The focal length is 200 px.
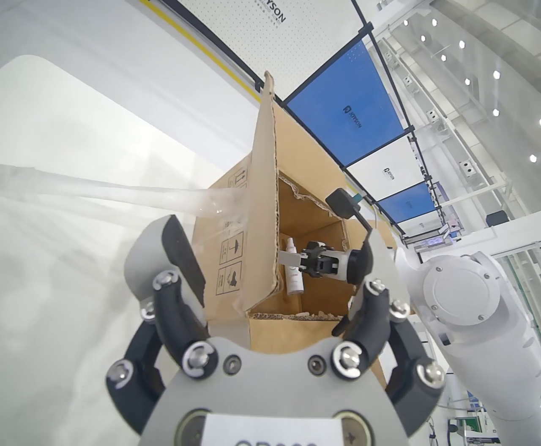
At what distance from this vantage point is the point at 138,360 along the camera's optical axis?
7.2cm

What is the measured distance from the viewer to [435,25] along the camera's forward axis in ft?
13.305

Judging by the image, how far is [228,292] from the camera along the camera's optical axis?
0.222 meters

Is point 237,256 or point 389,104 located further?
point 389,104

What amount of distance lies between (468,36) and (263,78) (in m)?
5.522

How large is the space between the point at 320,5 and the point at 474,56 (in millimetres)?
5276

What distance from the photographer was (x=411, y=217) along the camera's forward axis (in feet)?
14.322

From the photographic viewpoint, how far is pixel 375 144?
2.774 metres

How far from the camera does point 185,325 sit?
72mm

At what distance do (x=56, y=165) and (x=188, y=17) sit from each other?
2.170 m

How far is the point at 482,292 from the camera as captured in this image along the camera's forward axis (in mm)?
200

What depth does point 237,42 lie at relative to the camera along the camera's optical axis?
5.775ft

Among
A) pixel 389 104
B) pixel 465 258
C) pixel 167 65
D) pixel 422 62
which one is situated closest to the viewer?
pixel 465 258

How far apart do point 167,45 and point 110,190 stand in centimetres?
175.5

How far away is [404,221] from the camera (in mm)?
4448

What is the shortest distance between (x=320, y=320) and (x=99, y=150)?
0.421 metres

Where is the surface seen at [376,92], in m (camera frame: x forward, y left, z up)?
(2.166, -1.109, 1.452)

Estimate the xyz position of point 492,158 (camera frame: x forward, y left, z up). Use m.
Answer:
(4.632, -5.432, 1.631)

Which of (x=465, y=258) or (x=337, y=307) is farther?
(x=337, y=307)

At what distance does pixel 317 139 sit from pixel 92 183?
9.177 ft

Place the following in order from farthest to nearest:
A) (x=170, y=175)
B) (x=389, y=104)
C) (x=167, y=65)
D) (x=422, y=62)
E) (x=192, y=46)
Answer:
1. (x=422, y=62)
2. (x=389, y=104)
3. (x=192, y=46)
4. (x=167, y=65)
5. (x=170, y=175)

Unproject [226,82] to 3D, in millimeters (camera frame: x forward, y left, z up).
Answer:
(1771, 440, 1271)

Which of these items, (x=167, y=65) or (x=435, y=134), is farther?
(x=435, y=134)
